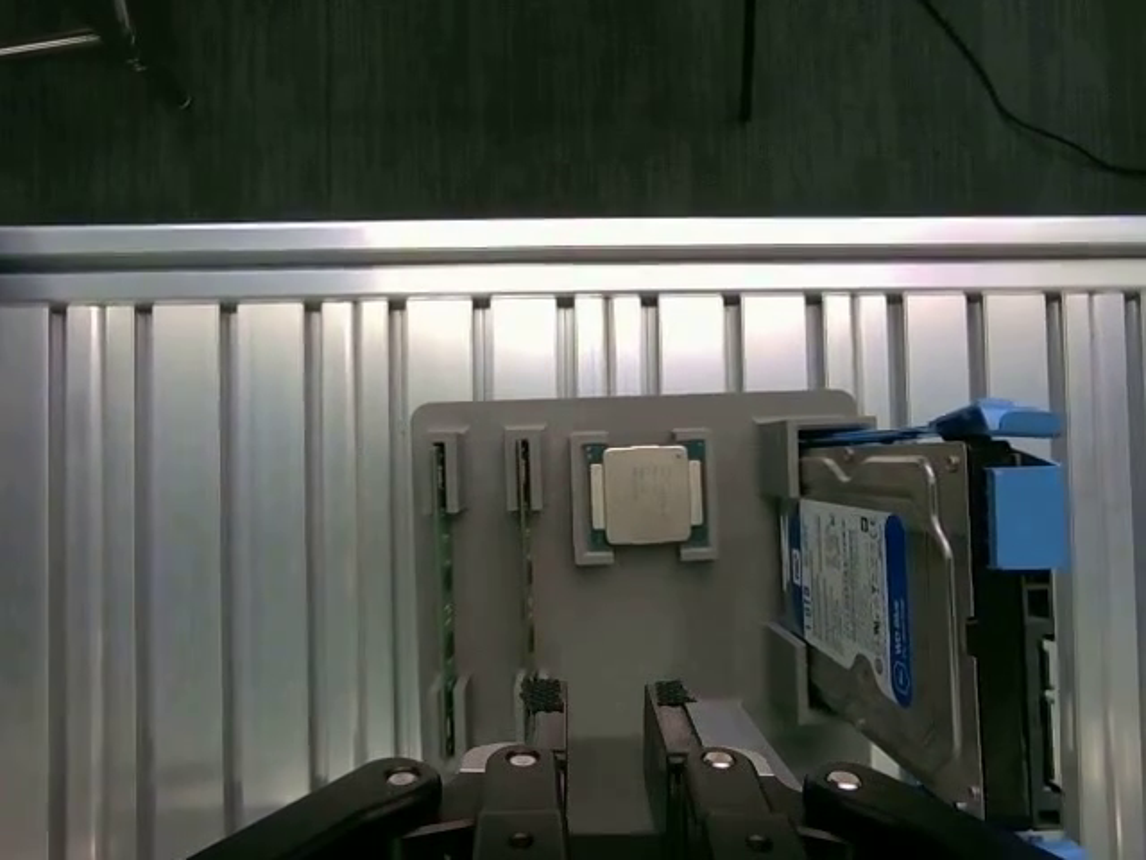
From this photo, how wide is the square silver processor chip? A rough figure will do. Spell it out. four centimetres
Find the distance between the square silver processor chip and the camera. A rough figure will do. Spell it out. thirty-one centimetres
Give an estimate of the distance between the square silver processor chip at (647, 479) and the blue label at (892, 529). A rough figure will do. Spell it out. twelve centimetres
